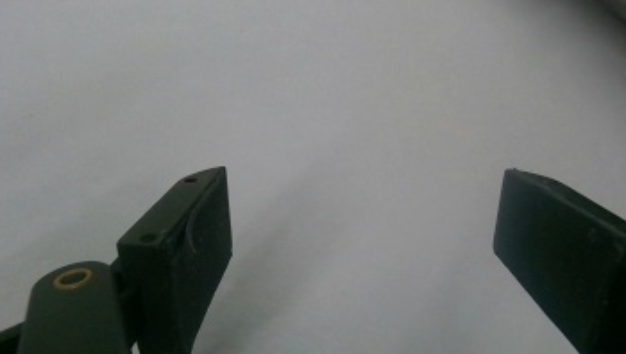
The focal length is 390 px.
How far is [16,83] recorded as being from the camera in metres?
0.152

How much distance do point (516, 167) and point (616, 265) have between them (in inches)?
5.95

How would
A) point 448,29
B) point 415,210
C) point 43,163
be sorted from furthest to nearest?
point 448,29, point 415,210, point 43,163

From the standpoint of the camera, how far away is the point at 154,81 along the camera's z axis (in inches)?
6.65

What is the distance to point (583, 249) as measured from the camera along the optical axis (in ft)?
0.243

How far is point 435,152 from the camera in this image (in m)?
0.194

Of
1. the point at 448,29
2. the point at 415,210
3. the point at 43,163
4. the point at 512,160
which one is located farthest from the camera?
the point at 448,29

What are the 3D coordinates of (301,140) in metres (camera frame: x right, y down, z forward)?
(-0.005, -0.016, 0.176)

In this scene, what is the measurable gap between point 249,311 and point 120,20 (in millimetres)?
142

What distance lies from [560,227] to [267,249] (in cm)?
9.9

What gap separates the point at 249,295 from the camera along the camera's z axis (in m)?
0.138

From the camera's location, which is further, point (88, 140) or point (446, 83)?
point (446, 83)

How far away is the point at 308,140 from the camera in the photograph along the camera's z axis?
0.580 feet

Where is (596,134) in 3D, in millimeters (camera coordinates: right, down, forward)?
(179, -27, 239)

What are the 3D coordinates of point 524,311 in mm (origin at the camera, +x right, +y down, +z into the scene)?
(94, 60, 166)

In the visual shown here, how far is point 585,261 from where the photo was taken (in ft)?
0.241

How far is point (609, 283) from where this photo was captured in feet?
0.223

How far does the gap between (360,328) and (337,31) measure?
155 millimetres

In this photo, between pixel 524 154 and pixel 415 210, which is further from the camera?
pixel 524 154

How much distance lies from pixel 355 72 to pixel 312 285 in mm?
115

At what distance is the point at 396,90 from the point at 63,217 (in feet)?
0.526

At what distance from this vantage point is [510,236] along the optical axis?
98 mm

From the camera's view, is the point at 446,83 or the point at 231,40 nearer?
the point at 231,40
